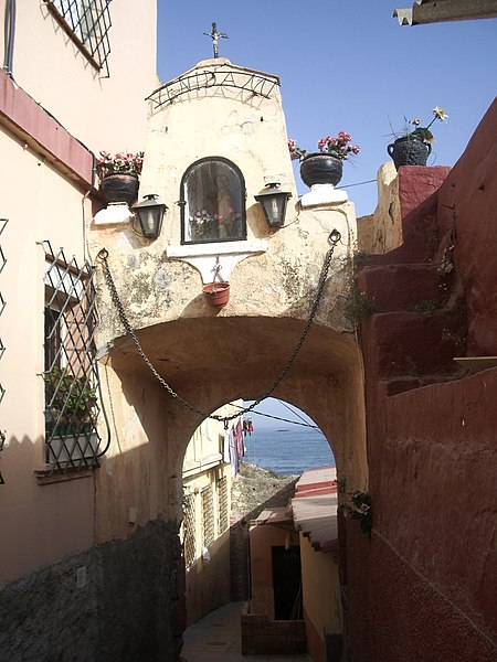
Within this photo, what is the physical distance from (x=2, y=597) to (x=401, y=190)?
4.84m

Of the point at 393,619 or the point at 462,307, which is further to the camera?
the point at 462,307

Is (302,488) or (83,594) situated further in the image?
(302,488)

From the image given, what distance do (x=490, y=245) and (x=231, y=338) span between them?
3.43 m

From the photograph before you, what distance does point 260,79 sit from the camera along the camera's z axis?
24.7 feet

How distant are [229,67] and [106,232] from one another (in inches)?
86.0

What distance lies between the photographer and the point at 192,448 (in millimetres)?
14062

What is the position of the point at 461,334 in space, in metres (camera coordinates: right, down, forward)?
(1.72, 0.03, 5.85)

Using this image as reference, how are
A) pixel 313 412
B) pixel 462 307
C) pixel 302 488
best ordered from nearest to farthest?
pixel 462 307 < pixel 313 412 < pixel 302 488

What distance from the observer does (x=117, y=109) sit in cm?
883

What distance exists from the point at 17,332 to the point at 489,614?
403 centimetres

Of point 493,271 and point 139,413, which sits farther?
point 139,413

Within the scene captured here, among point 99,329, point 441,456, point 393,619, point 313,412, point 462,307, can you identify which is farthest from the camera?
point 313,412

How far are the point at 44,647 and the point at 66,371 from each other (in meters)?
2.24

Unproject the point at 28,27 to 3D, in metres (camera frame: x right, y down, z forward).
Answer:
(-1.94, -2.68, 6.38)

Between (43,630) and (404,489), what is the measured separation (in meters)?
3.06

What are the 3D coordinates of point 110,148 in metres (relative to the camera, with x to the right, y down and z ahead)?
(-1.61, -2.15, 8.48)

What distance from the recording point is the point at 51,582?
583cm

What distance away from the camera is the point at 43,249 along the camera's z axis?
20.2ft

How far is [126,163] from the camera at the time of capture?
7570 mm

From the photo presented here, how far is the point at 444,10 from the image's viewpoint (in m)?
3.76

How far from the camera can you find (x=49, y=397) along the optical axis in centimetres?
620

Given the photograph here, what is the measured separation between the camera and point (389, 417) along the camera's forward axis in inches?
212
